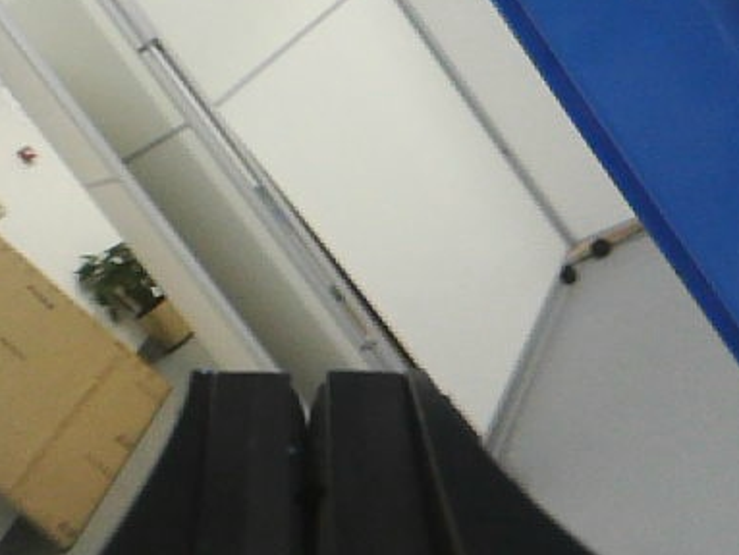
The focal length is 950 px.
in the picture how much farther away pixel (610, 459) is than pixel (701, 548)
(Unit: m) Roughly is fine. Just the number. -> 0.4
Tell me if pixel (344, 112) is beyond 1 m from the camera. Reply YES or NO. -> YES
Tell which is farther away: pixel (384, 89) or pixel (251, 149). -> pixel (384, 89)
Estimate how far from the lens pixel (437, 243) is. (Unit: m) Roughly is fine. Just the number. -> 2.6
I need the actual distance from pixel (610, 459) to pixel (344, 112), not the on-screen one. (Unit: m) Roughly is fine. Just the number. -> 1.0
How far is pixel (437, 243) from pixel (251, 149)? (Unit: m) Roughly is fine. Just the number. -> 0.6
